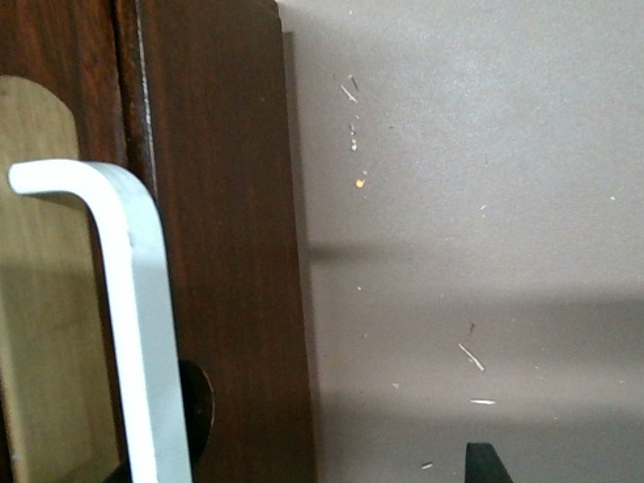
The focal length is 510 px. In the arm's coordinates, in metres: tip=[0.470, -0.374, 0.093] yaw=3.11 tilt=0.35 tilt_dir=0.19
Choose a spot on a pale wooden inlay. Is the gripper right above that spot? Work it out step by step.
Pale wooden inlay: pixel (37, 310)
Spot straight below the gripper: (397, 352)
Gap right in the image ≈ -0.051 m
Gap up in the image ≈ 0.058 m
Image right, in the arm's axes = (cos(yaw), sin(yaw)) = (cos(3.11), sin(3.11)) = (-1.000, 0.032)
Image up, in the arm's axes = (-sin(yaw), cos(yaw)) = (-0.032, -1.000)
Move = gap right × image right + gap up × image up = -0.051 × (-1.000, 0.032) + 0.058 × (-0.032, -1.000) = (0.049, -0.060) m
Target = tip + move = (0.470, -0.374) + (0.049, -0.060) = (0.519, -0.434) m
Length of the move = √(0.049² + (-0.060)²) = 0.077 m
Lined up (within 0.02 m)? 0.077 ≥ 0.02, so no
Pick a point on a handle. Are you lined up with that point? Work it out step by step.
Handle: pixel (142, 376)
Spot straight below the gripper: (397, 352)
Gap right in the image ≈ -0.020 m
Gap up in the image ≈ 0.044 m (measured in the arm's xy plane; from this camera angle, the point appears below the landing spot)
Image right, in the arm's axes = (cos(yaw), sin(yaw)) = (cos(3.11), sin(3.11)) = (-1.000, 0.032)
Image up, in the arm's axes = (-sin(yaw), cos(yaw)) = (-0.032, -1.000)
Move = gap right × image right + gap up × image up = -0.020 × (-1.000, 0.032) + 0.044 × (-0.032, -1.000) = (0.019, -0.045) m
Target = tip + move = (0.470, -0.374) + (0.019, -0.045) = (0.489, -0.419) m
Length of the move = √(0.019² + (-0.045)²) = 0.049 m
Lined up (within 0.02 m)? 0.049 ≥ 0.02, so no
